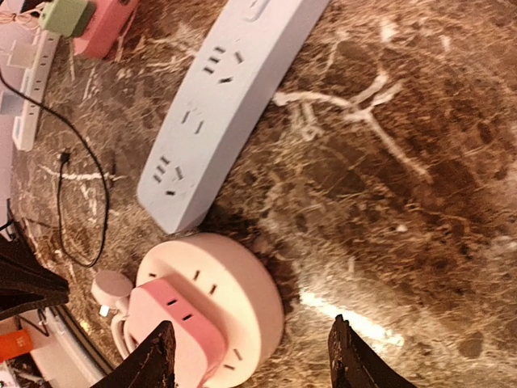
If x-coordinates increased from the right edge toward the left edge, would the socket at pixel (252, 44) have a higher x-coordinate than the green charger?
No
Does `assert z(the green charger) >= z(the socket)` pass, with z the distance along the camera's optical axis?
Yes
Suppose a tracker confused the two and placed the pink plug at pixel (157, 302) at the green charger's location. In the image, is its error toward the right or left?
Left
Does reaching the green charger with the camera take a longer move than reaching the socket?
Yes
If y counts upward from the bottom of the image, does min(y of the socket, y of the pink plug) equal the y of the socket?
No
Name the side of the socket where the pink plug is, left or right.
Left
